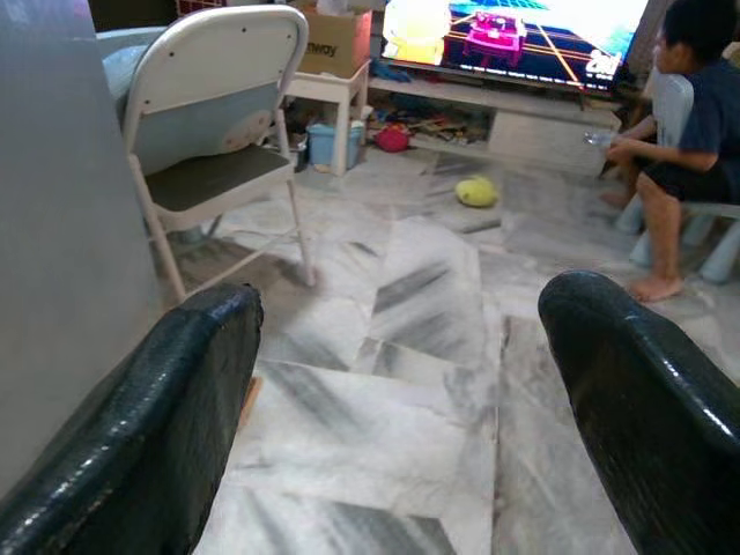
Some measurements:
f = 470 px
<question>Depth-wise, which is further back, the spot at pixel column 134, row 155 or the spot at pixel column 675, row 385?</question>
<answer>the spot at pixel column 134, row 155</answer>
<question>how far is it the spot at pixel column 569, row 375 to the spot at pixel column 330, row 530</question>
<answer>891 millimetres</answer>
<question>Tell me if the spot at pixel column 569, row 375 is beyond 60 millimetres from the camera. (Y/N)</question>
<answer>Y</answer>
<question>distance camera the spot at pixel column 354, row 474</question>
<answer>940 millimetres</answer>
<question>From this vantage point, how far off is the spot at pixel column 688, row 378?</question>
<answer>63 millimetres</answer>
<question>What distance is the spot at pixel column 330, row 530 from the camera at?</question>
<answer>852 millimetres</answer>
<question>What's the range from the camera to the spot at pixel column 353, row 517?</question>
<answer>874 millimetres</answer>
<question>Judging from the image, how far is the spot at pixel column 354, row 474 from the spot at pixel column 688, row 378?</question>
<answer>965 millimetres</answer>
